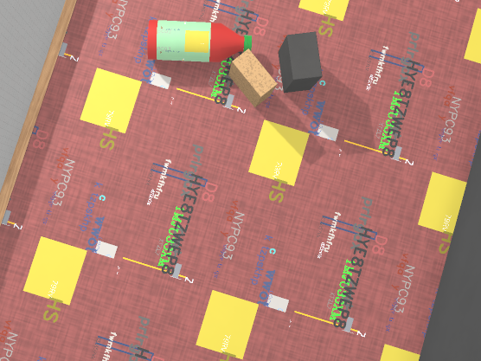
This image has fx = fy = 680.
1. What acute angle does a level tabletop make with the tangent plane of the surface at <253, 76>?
1°
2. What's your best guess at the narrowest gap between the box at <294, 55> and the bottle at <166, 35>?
2.0 inches
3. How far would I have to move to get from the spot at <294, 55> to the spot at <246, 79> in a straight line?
3.4 inches
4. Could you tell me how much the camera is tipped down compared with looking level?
85°
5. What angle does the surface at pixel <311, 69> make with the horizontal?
0°
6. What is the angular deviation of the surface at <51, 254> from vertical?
90°
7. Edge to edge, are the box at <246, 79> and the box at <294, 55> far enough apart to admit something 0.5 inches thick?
yes
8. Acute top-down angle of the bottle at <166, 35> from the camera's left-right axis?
2°
